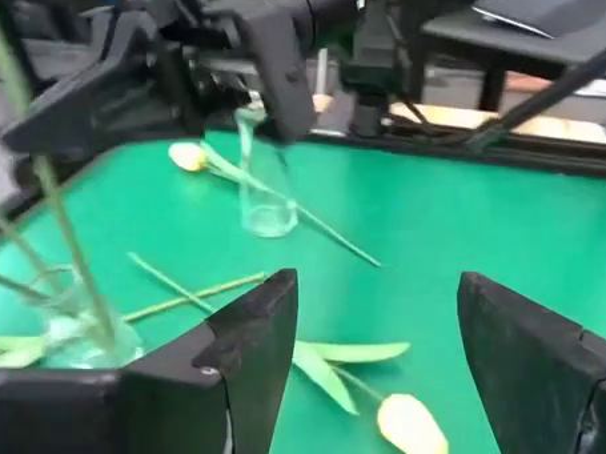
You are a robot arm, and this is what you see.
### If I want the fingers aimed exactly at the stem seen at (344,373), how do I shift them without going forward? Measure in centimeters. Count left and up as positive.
[0.1, -17.6]

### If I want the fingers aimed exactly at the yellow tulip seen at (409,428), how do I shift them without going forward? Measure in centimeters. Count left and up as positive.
[-4.2, -17.9]

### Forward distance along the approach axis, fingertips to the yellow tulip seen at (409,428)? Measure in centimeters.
13.0

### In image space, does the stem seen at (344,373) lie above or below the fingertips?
below

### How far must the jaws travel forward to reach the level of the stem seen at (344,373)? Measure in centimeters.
18.2

